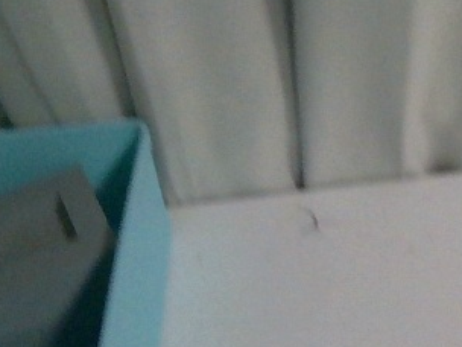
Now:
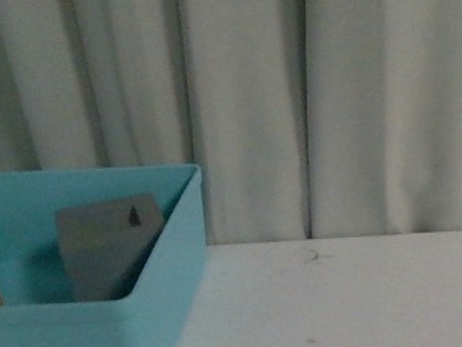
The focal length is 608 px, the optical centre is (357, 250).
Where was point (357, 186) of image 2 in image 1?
[365, 127]
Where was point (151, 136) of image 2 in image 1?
[65, 82]
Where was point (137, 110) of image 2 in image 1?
[37, 48]
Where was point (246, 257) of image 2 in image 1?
[223, 228]
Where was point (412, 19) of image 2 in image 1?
out of view
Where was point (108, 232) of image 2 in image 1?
[29, 256]
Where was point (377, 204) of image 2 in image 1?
[391, 146]
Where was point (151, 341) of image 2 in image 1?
out of view
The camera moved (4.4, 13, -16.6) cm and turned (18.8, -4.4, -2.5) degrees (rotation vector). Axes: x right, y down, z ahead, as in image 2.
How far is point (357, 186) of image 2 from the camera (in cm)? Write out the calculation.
In image 1: (365, 127)
Lens distortion: small
Without the rotation = (365, 127) rotated by (-18.8, 4.4, 2.5) degrees = (413, 330)
Disparity in y = 330 − 186 = 144 px
Pixels from centre = 330 − 250 = 80 px
Depth = (focal length × move down − pixels from centre × move ahead) ÷ disparity = (608 × 13 − 80 × (-16.6)) ÷ 144 = (7904 − (-1328)) ÷ 144 = 9232 ÷ 144 = 64.1 cm
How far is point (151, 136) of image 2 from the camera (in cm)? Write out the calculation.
In image 1: (65, 82)
Lens distortion: small
Without the rotation = (65, 82) rotated by (-18.8, 4.4, 2.5) degrees = (133, 277)
Disparity in y = 277 − 136 = 141 px
Pixels from centre = 277 − 250 = 27 px
Depth = (focal length × move down − pixels from centre × move ahead) ÷ disparity = (608 × 13 − 27 × (-16.6)) ÷ 141 = (7904 − (-448.2)) ÷ 141 = 8352.2 ÷ 141 = 59.2 cm
